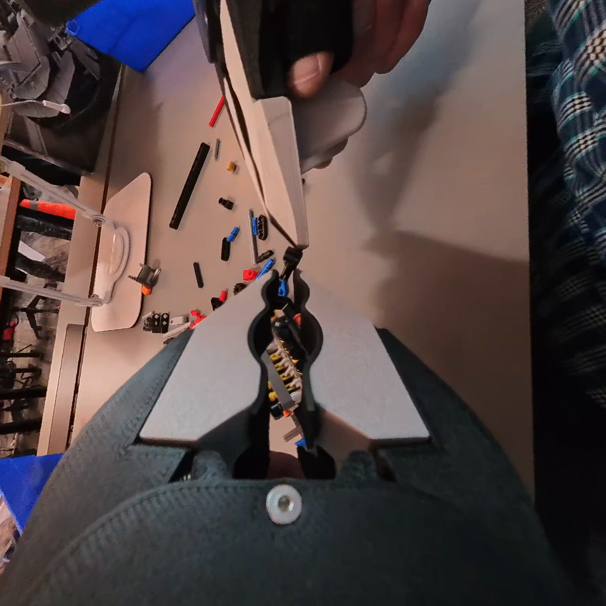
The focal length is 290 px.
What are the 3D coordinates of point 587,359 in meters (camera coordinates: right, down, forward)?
(0.160, 0.032, 0.174)

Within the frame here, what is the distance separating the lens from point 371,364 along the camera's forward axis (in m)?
0.083

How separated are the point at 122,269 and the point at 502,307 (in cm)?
44.1

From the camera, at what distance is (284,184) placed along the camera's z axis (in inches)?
5.01

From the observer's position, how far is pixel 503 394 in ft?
0.474

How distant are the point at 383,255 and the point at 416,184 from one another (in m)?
0.046

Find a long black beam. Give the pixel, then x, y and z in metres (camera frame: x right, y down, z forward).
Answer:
[190, 185], at (-0.131, -0.135, 0.327)

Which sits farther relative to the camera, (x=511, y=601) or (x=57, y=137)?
(x=57, y=137)

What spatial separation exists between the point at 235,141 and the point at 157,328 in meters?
0.222

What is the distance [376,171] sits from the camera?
0.199m

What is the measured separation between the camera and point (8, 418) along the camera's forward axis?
9.489 feet

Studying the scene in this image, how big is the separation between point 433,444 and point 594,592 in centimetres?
21.8

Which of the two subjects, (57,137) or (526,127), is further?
(57,137)

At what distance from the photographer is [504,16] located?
166mm

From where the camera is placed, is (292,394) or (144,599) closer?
(144,599)

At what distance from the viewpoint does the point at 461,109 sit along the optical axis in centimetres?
17.3

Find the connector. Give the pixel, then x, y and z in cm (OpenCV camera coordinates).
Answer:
(291,255), at (-0.6, -2.3, 14.2)

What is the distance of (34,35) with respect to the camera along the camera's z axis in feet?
1.469

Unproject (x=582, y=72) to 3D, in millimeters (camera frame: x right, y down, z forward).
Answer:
(103, -86, 114)
